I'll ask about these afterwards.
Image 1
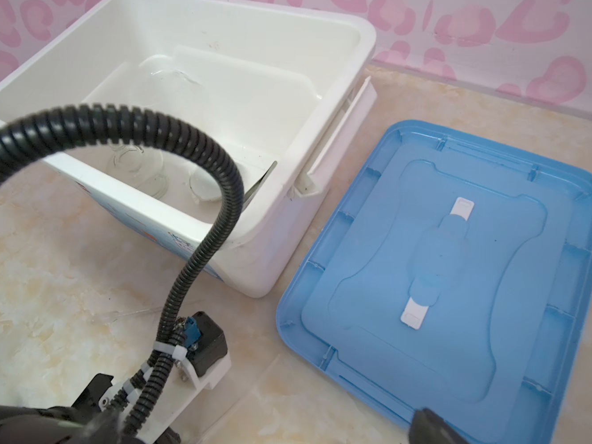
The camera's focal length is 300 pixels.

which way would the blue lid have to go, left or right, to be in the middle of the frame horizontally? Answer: left
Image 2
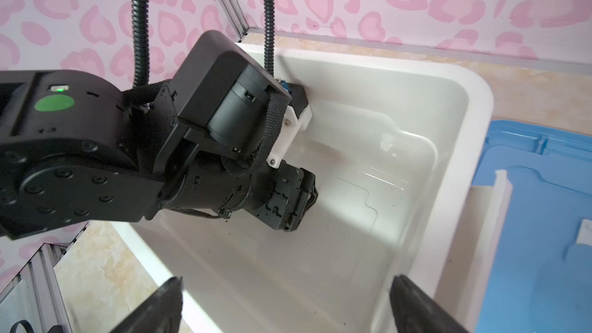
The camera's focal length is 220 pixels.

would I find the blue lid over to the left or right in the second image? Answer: right
